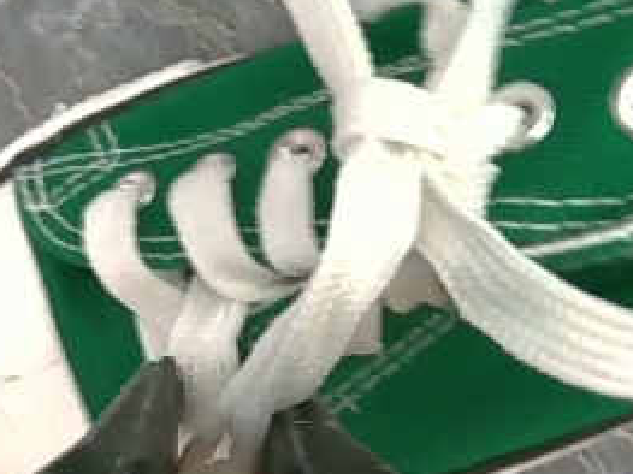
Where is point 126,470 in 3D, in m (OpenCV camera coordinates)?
(-0.020, 0.024, 0.096)

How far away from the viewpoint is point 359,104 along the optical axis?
117 mm

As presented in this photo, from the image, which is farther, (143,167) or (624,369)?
(143,167)

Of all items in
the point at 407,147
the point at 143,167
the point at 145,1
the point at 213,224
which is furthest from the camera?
the point at 145,1

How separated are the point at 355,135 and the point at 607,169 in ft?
0.100

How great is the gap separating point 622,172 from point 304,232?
43 mm

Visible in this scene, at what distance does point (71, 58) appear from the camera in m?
0.211

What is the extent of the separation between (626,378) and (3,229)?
4.34 inches

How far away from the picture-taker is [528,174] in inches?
4.67

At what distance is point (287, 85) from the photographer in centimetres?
15.4

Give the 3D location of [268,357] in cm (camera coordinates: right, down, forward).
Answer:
(-0.7, 1.6, 12.7)

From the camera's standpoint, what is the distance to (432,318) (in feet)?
0.497

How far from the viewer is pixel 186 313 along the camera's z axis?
14.8cm

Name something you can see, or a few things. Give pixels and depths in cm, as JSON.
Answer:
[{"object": "half-knot", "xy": [391, 126], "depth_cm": 11.4}]

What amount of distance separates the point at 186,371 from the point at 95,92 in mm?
89

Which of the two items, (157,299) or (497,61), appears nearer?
(497,61)

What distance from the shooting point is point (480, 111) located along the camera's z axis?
117 millimetres

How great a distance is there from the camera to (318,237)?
0.442ft
